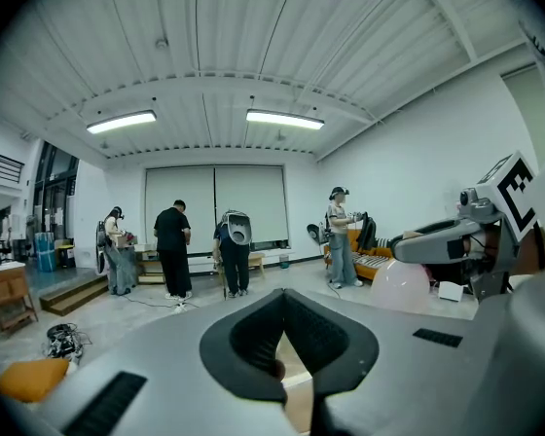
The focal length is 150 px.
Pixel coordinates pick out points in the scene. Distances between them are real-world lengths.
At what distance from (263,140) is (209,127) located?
4.151 ft

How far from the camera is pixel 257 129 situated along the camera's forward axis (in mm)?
2855

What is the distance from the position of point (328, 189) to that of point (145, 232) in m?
4.943

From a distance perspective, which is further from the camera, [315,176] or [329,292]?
[315,176]

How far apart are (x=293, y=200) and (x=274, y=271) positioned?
1.890 m

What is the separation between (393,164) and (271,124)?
8.021 ft

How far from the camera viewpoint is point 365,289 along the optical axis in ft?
6.198

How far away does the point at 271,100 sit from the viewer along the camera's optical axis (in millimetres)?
2010

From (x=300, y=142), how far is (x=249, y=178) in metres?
1.617

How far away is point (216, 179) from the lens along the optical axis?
362.8cm

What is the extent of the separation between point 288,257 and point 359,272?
6.009ft

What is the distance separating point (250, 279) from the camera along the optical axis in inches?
112.18

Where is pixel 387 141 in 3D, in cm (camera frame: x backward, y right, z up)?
(-205.4, 207.5, 141.2)

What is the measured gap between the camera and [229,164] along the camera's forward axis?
12.102ft

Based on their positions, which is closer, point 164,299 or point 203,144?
point 164,299

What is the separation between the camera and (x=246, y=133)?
296.4 cm

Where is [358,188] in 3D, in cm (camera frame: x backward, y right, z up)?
(-288.3, 187.8, 66.1)

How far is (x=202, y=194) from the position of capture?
3530 millimetres

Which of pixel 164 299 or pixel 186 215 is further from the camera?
pixel 186 215

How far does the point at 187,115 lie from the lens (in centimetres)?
207.0

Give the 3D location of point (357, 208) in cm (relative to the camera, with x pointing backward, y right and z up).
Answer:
(-294.9, 188.1, 21.2)
